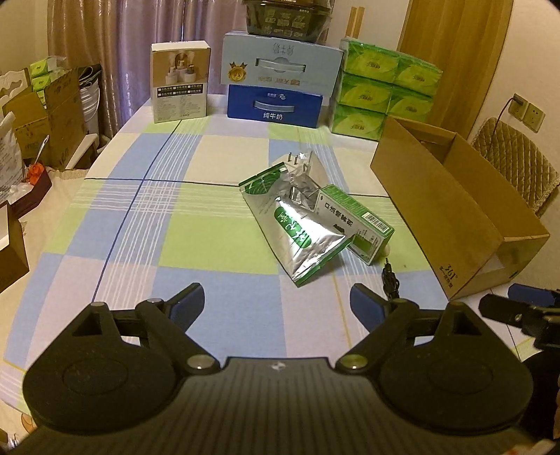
Operator: Find the real distance, not the image one, between the point at column 79, row 117 and the point at column 242, row 84.
Robot: ~37.5in
Operator: Which has more distance from the camera: the point at column 330, row 335 or the point at column 362, row 121?
Robot: the point at column 362, row 121
Operator: Estimate depth: the point at column 84, row 189.
Robot: ~13.4in
